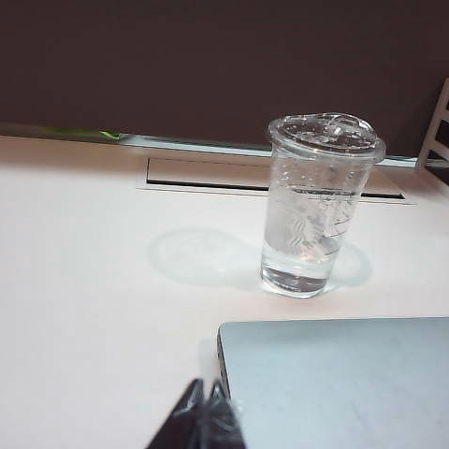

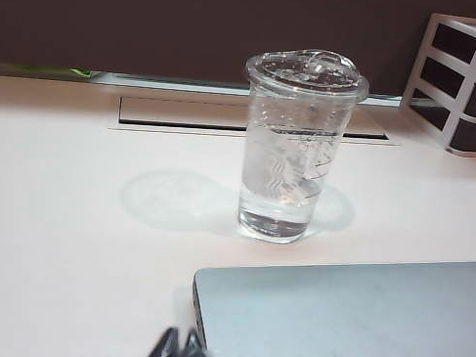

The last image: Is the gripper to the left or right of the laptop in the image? left
